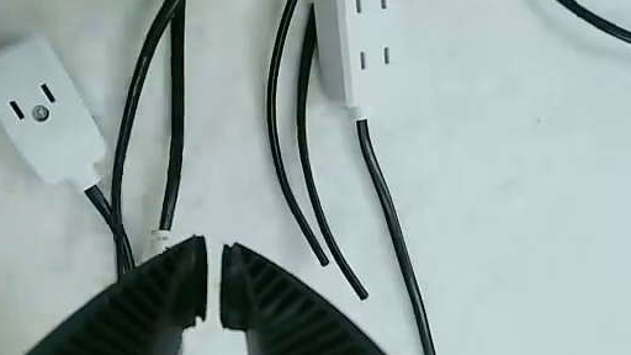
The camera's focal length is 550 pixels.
In the real world, how wide is the small white plug near (24, 81)?
A. 1.1 cm
B. 1.7 cm
C. 2.7 cm
C. 2.7 cm
how long the small white plug near (24, 81) is?
A. 2.6 cm
B. 3.8 cm
C. 5.6 cm
C. 5.6 cm
what depth is the white two-prong plug near (358, 20) at
A. 83.3 cm
B. 52.7 cm
C. 21.1 cm
D. 33.3 cm
C. 21.1 cm
